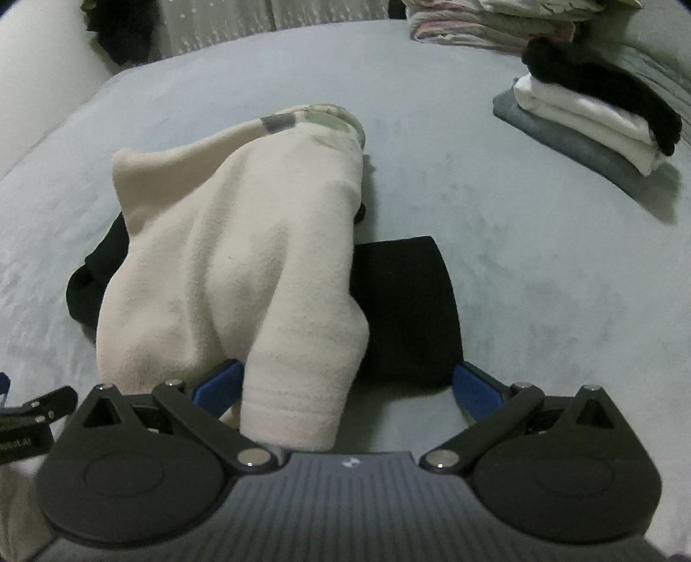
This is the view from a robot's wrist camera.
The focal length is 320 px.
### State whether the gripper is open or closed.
It is open.

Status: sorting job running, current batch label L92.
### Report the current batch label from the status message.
L92

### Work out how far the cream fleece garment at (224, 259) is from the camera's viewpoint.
Estimated at 12.4 cm.

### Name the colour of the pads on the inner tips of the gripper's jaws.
The pads on the jaw tips are blue.

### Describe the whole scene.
A gripper reaches over a pale grey bed-like surface, where a crumpled cream fleece item lies on top of something black. A small folded stack of black, white and grey fabric sits at the upper right, with more folded fabric at the top of the view.

